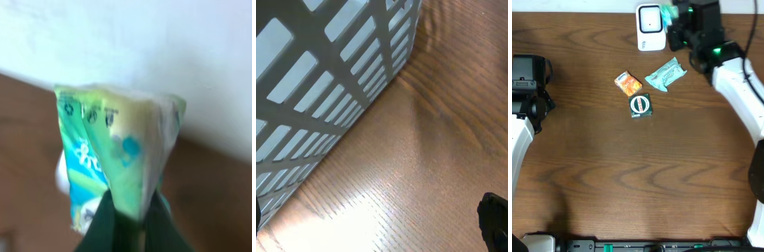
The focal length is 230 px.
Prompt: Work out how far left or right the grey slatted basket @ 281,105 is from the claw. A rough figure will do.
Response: Close to 0.04 metres left.

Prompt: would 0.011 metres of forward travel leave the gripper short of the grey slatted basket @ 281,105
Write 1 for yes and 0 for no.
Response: 1

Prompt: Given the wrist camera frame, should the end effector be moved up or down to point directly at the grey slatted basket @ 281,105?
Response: Go up to aim at the grey slatted basket @ 281,105.

